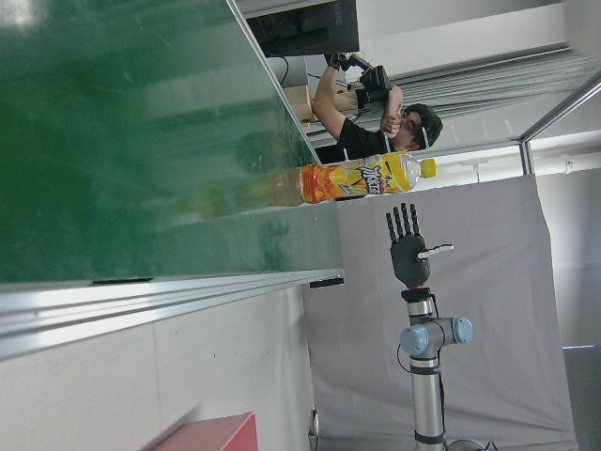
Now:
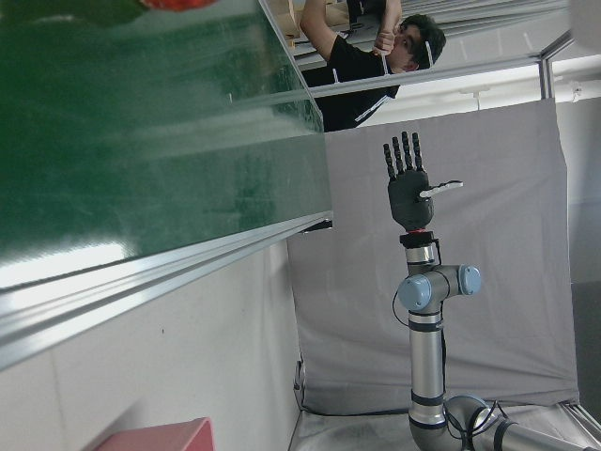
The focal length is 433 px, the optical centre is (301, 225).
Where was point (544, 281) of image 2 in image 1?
[536, 336]
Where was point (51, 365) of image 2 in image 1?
[154, 363]
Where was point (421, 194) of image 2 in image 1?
[418, 256]
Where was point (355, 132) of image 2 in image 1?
[363, 202]
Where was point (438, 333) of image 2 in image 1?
[435, 376]
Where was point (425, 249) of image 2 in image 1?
[424, 303]
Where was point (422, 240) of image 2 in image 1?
[420, 295]
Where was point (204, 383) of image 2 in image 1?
[240, 406]
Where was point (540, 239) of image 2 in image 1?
[530, 297]
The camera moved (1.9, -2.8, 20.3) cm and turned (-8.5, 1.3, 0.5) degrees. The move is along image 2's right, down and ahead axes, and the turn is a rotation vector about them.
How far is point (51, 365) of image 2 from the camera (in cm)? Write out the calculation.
In image 1: (154, 363)
Lens distortion: small
With the camera's turn undone = (154, 363) rotated by (8.5, -1.3, -0.5) degrees = (149, 297)
Shift in x = 149 - 51 = 98 px
Pixels from centre = 149 - 301 = -152 px
Depth = (focal length * move right - pixels from centre * move ahead) / shift = (433 * 1.9 - (-152) * 20.3) / 98 = (822.7 - (-3085.6)) / 98 = 3908.3 / 98 = 39.9 cm
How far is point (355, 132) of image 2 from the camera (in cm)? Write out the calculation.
In image 1: (363, 202)
Lens distortion: small
With the camera's turn undone = (363, 202) rotated by (8.5, -1.3, -0.5) degrees = (354, 136)
Shift in y = 136 - 132 = 4 px, too small to triangulate
Estimated depth: about 148.8 cm
